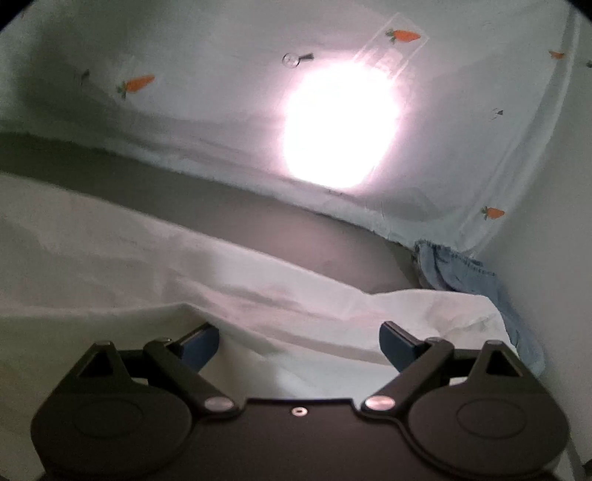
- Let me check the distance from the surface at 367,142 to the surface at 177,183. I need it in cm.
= 35.8
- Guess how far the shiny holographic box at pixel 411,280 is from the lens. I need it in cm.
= not found
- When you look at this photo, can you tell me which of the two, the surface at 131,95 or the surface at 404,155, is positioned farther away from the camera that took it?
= surface at 404,155
